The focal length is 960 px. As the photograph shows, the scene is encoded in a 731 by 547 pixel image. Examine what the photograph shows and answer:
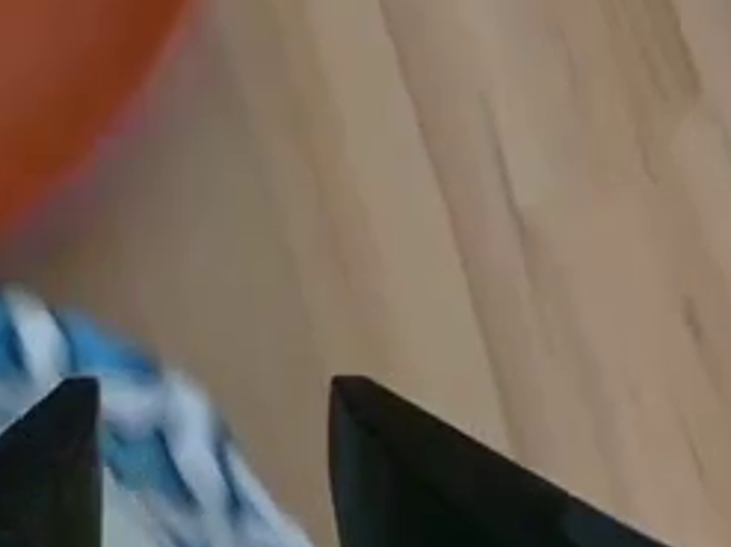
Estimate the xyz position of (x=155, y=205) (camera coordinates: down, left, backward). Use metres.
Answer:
(-0.021, 0.066, -0.296)

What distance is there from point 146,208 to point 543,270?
0.414 ft

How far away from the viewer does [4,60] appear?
0.22 meters

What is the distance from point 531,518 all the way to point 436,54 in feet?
0.86

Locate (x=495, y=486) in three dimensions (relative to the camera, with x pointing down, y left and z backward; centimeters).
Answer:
(1.7, -1.0, -8.2)

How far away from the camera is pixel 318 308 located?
30.3 centimetres

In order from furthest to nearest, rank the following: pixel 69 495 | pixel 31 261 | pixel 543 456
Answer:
pixel 543 456
pixel 31 261
pixel 69 495

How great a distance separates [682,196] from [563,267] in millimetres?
46

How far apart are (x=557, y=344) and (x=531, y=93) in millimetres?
81

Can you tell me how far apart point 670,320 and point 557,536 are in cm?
26.7

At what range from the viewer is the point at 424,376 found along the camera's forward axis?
0.31m

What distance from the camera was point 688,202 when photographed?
0.34 m

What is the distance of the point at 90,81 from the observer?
209mm

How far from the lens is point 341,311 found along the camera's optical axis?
1.000 feet

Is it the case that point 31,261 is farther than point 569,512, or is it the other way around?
point 31,261

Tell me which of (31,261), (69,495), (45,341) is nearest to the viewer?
(69,495)

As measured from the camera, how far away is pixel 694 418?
32.7 centimetres

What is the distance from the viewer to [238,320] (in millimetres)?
297

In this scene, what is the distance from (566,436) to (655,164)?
0.304 ft

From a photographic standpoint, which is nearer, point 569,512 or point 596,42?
point 569,512

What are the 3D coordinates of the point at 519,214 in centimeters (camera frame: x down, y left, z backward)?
(-1.9, -4.6, -32.3)

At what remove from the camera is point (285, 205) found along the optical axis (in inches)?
12.03

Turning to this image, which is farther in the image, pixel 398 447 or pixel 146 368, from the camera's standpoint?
pixel 146 368
